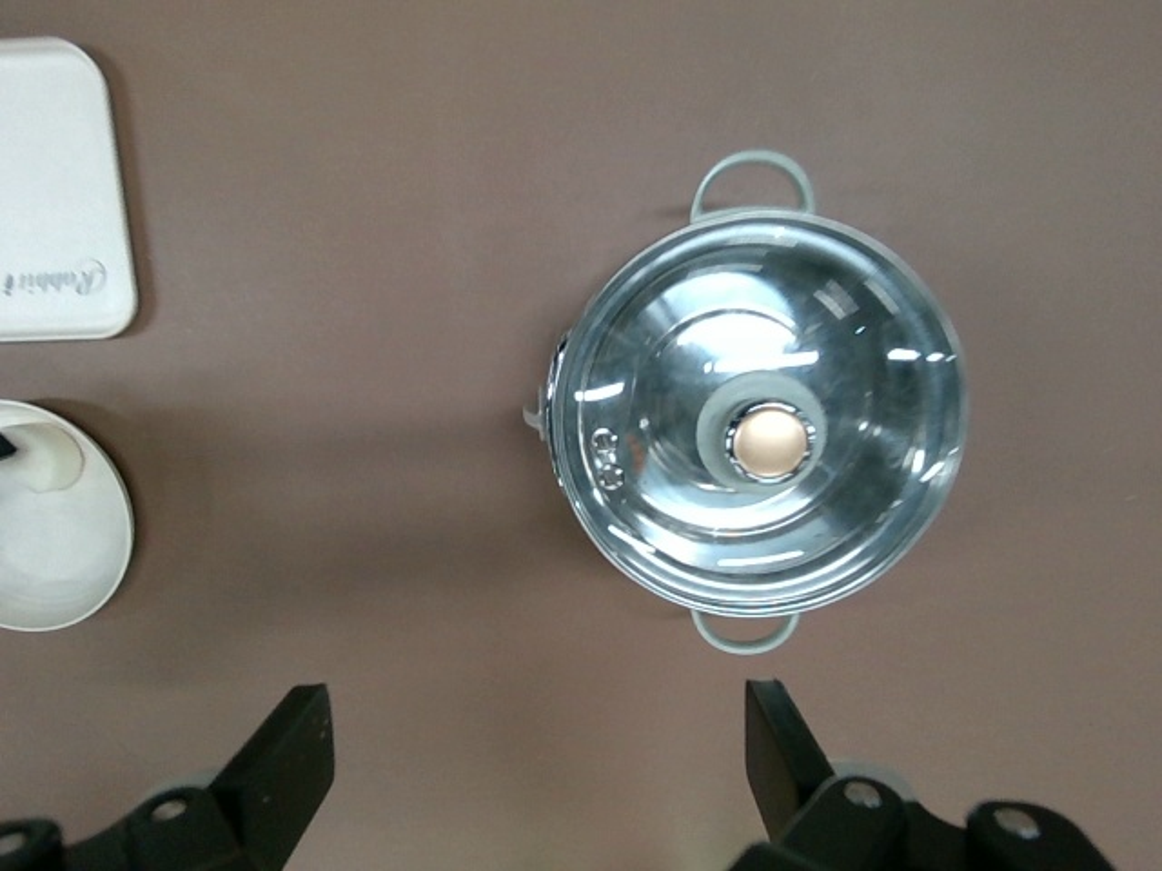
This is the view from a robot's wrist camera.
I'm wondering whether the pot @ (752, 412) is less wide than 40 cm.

yes

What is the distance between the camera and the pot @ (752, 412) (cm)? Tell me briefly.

The camera is 36.6 cm from the pot @ (752, 412).

